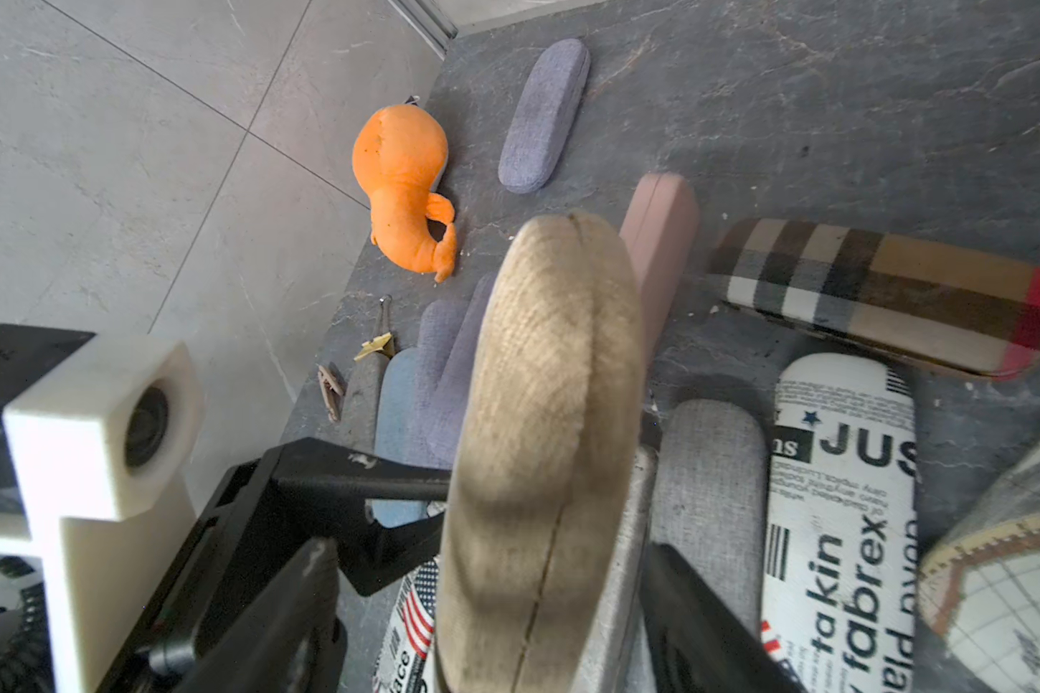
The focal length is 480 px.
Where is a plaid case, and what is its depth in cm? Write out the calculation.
Position in the image: (972, 313)
Edge pixels: (881, 351), (905, 236)
Span in pixels = sqrt((905 - 881)^2 + (351 - 236)^2) = 117 px
Real span ≈ 6.0 cm
Depth = focal length * real span / span in pixels = 480 * 6.0 / 117 = 24.6 cm
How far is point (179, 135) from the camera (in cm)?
56.5
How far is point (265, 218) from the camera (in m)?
0.648
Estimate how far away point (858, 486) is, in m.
0.235
